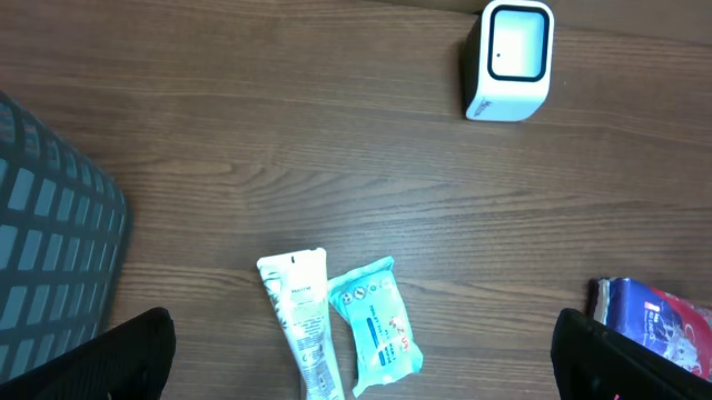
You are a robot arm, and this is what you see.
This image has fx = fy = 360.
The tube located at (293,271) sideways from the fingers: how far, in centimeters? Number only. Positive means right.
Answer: -6.9
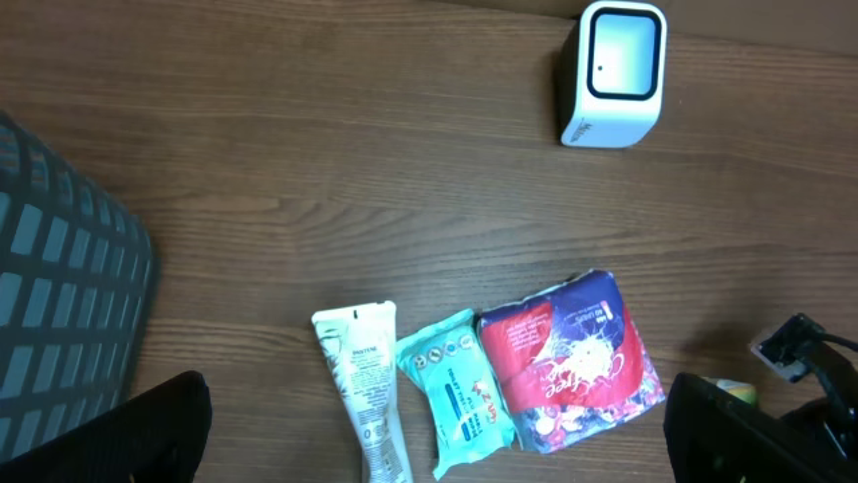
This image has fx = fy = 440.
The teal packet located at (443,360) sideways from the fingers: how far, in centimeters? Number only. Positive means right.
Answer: +1.1
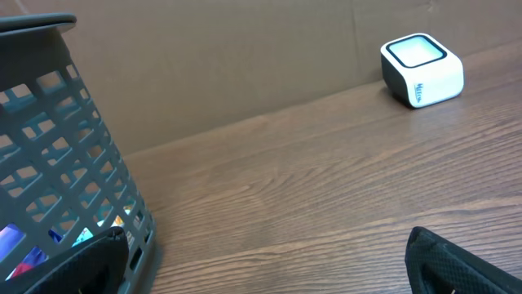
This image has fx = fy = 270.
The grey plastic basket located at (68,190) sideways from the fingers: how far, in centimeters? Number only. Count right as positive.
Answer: -15.2
